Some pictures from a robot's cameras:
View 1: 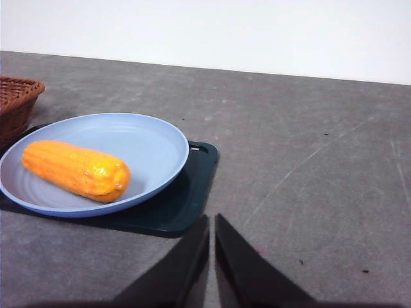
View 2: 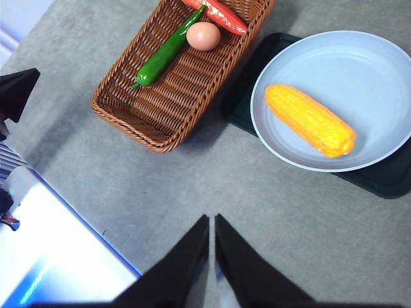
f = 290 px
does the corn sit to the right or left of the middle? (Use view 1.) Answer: left
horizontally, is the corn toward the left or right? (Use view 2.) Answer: right
